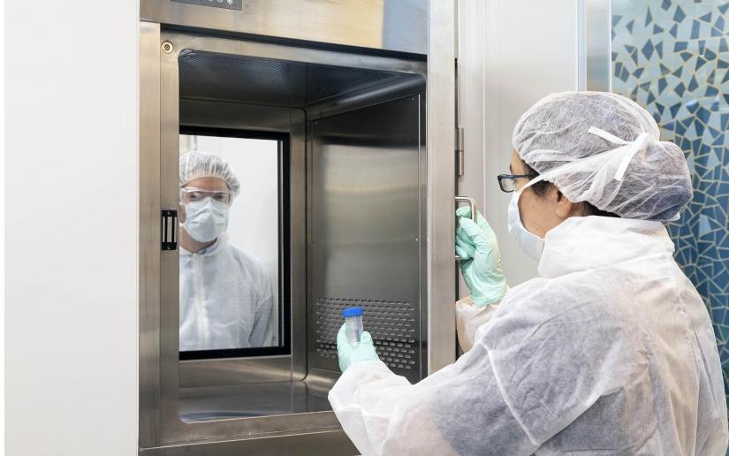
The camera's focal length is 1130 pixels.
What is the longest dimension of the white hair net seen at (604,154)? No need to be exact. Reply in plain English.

27 centimeters, roughly.

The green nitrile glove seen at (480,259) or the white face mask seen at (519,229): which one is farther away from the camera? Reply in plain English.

The green nitrile glove is further.

